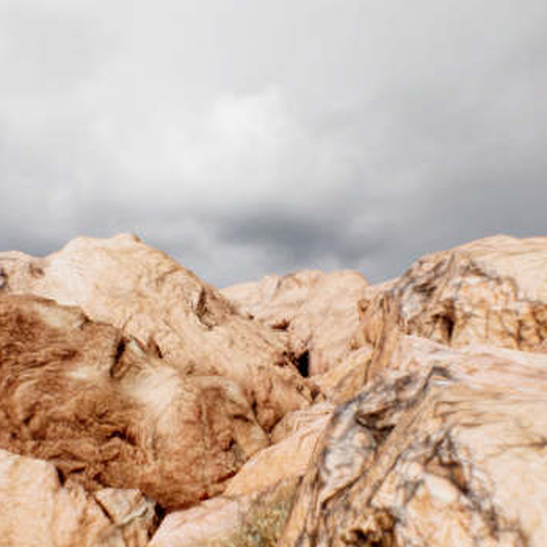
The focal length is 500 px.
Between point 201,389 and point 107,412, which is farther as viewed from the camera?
point 201,389

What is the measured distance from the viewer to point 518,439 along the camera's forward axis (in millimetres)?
9683

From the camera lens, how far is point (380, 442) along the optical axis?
13618mm

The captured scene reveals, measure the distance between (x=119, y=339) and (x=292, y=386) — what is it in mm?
13866

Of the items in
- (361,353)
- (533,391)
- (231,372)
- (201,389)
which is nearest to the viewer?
(533,391)

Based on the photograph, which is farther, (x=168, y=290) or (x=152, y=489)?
(x=168, y=290)

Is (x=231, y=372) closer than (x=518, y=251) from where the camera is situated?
Yes

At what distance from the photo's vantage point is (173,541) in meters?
21.1

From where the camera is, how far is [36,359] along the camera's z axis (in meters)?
24.3

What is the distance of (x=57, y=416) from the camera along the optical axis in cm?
2322

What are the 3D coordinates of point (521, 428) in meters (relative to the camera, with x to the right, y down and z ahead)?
(4.92, 3.16, 9.96)

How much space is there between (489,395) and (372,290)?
53.3 metres

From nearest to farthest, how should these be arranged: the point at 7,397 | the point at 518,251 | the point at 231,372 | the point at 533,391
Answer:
the point at 533,391 < the point at 7,397 < the point at 231,372 < the point at 518,251

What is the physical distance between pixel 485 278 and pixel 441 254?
2023 cm

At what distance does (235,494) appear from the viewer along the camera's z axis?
25154 millimetres

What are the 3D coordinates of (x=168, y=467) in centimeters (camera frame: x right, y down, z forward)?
(-539, 1004, 2430)

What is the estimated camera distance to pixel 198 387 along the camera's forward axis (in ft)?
89.0

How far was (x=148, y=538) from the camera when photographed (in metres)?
21.5

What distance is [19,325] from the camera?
81.1 feet

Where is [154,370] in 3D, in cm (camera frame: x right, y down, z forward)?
(-656, 545, 2668)

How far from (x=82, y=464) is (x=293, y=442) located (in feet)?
34.9

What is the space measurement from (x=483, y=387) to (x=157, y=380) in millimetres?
18564

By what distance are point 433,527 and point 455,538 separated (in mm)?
470
